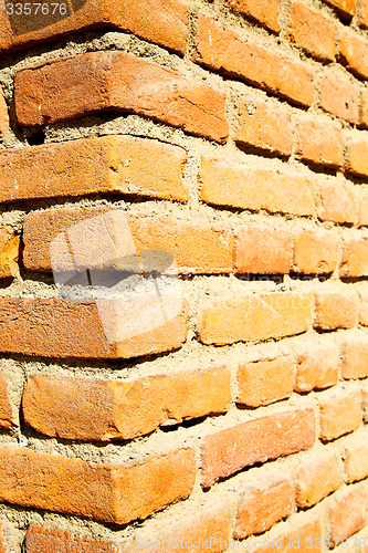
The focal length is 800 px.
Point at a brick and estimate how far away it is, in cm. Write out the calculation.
Location: (118, 93)
Edge pixels: (14, 82), (222, 104)
Apparent size = √((222 - 14)² + (104 - 82)²) = 209 px
True size ≈ 20.5 cm
Distance = focal length · true size / apparent size = 800 · 20.5 / 209 = 78.5 cm
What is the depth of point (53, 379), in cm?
77.6
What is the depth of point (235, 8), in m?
0.879
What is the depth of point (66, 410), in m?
0.765
